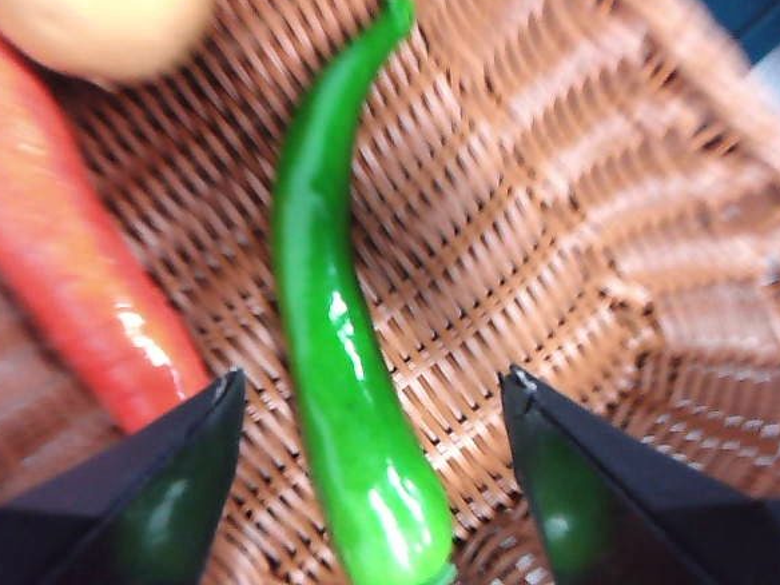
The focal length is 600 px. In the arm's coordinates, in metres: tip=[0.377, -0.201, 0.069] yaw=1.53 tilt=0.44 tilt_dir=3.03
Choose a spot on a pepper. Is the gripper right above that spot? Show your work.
Pepper: at (338, 333)
Going straight down, the gripper lands at: (373, 379)
Error right in the image ≈ -0.008 m
Error up in the image ≈ 0.012 m
Image right, in the arm's axes = (cos(yaw), sin(yaw)) = (cos(1.53), sin(1.53)) = (0.041, 0.999)
Image up, in the arm's axes = (-sin(yaw), cos(yaw)) = (-0.999, 0.041)
Move = error right × image right + error up × image up = -0.008 × (0.041, 0.999) + 0.012 × (-0.999, 0.041) = (-0.012, -0.008) m
Goal = tip + move = (0.377, -0.201) + (-0.012, -0.008) = (0.365, -0.209) m
Length of the move = √((-0.012)² + (-0.008)²) = 0.014 m
Lined up (within 0.02 m)? 0.014 < 0.02, so yes
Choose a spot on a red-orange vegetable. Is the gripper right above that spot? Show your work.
Red-orange vegetable: at (58, 238)
Going straight down, the gripper lands at: (373, 379)
Error right in the image ≈ -0.075 m
Error up in the image ≈ 0.035 m
Image right, in the arm's axes = (cos(yaw), sin(yaw)) = (cos(1.53), sin(1.53)) = (0.041, 0.999)
Image up, in the arm's axes = (-sin(yaw), cos(yaw)) = (-0.999, 0.041)
Move = error right × image right + error up × image up = -0.075 × (0.041, 0.999) + 0.035 × (-0.999, 0.041) = (-0.038, -0.073) m
Goal = tip + move = (0.377, -0.201) + (-0.038, -0.073) = (0.339, -0.274) m
Length of the move = √((-0.038)² + (-0.073)²) = 0.082 m
Lined up (within 0.02 m)? 0.082 ≥ 0.02, so no
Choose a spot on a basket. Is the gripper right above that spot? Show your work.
Basket: at (568, 171)
Going straight down, the gripper lands at: (373, 379)
Error right in the image ≈ 0.056 m
Error up in the image ≈ 0.056 m
Image right, in the arm's axes = (cos(yaw), sin(yaw)) = (cos(1.53), sin(1.53)) = (0.041, 0.999)
Image up, in the arm's axes = (-sin(yaw), cos(yaw)) = (-0.999, 0.041)
Move = error right × image right + error up × image up = 0.056 × (0.041, 0.999) + 0.056 × (-0.999, 0.041) = (-0.054, 0.058) m
Goal = tip + move = (0.377, -0.201) + (-0.054, 0.058) = (0.323, -0.143) m
Length of the move = √((-0.054)² + 0.058²) = 0.079 m
Lined up (within 0.02 m)? 0.079 ≥ 0.02, so no
